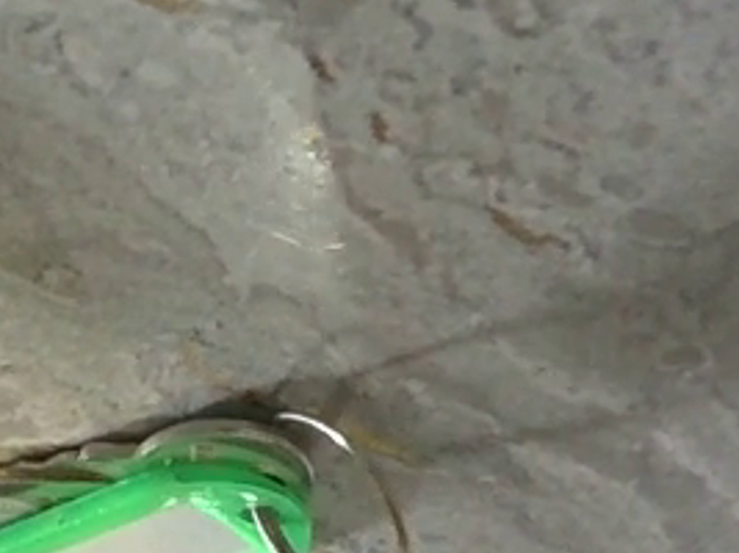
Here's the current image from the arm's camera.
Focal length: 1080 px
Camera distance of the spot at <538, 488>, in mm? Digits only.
112
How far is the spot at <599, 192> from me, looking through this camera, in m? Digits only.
0.085
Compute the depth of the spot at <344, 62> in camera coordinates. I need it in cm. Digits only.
7.4
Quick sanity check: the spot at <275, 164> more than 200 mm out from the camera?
no
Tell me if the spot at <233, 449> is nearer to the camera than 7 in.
yes
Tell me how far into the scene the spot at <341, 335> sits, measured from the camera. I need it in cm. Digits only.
9.3
